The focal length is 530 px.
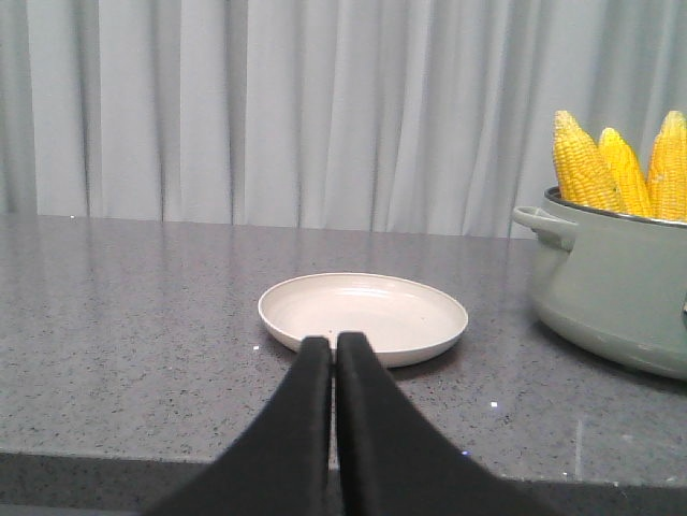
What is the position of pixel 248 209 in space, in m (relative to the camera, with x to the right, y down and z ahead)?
(-0.145, -0.047, 0.933)

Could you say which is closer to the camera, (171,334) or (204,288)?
(171,334)

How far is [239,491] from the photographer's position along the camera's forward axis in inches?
2.54

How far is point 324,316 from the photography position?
1.728 ft

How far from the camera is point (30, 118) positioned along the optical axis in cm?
93.7

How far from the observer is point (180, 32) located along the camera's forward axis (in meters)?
0.88

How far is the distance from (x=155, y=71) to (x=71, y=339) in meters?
0.56

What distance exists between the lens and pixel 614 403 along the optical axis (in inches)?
16.07

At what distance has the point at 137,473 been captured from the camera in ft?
1.07

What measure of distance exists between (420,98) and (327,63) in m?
0.16

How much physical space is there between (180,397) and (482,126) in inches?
26.92

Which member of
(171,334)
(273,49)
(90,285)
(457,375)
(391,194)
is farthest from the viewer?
(391,194)

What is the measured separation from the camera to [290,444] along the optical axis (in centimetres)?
7.6

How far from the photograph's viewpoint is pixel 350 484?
0.09m

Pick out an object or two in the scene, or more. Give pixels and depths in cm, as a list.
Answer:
- beige plate (363, 313): 54.2 cm
- corn (585, 167): 49.8 cm

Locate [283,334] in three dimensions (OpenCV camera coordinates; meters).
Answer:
(-0.039, 0.082, 0.439)

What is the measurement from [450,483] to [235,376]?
377mm

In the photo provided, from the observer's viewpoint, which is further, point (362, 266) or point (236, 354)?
point (362, 266)
